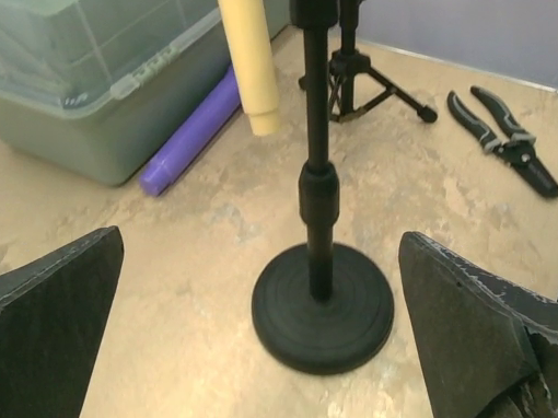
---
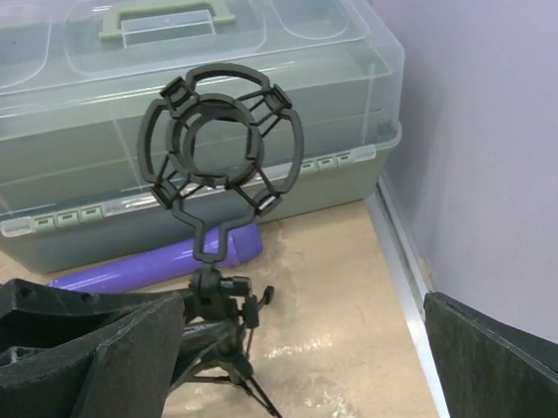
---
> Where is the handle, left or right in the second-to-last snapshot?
right
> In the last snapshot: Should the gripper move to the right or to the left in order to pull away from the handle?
right
